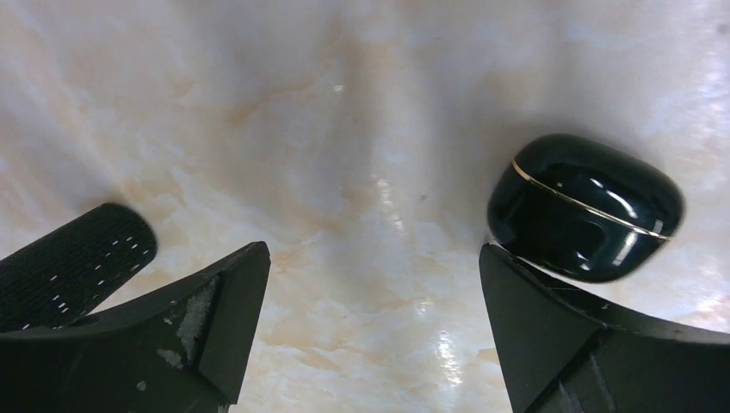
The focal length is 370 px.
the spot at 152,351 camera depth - 0.07m
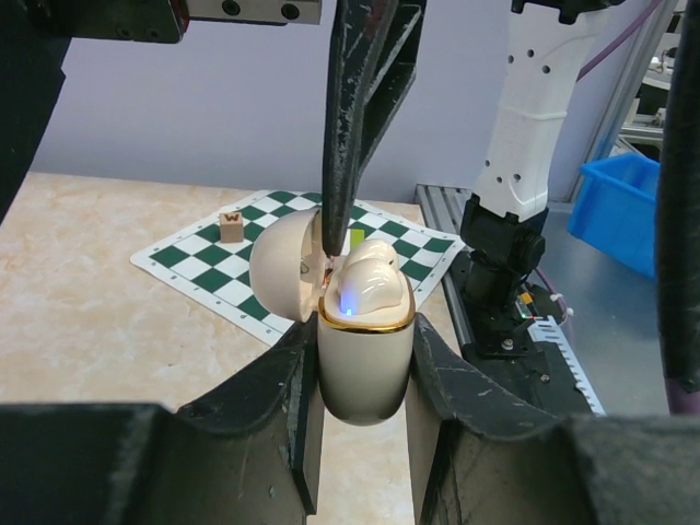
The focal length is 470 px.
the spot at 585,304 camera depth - 0.61m
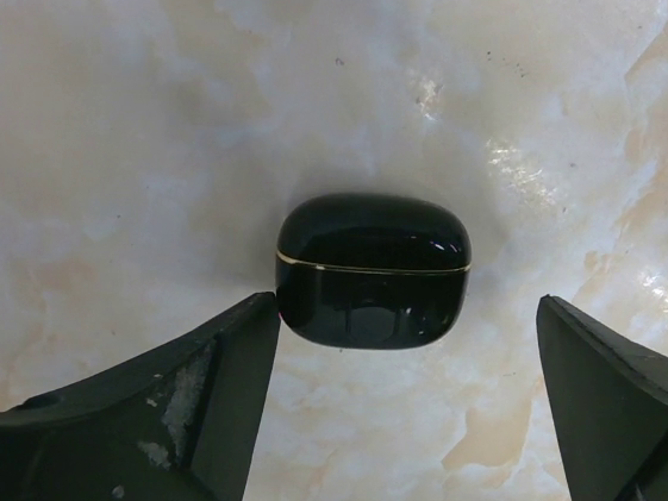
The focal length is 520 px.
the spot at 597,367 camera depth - 0.09m
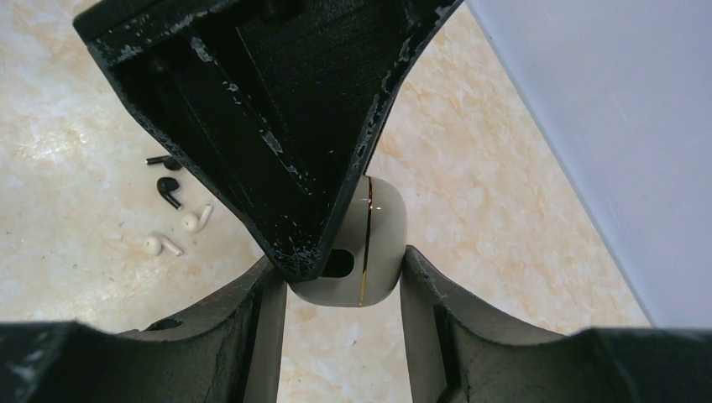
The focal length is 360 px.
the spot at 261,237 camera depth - 0.11m
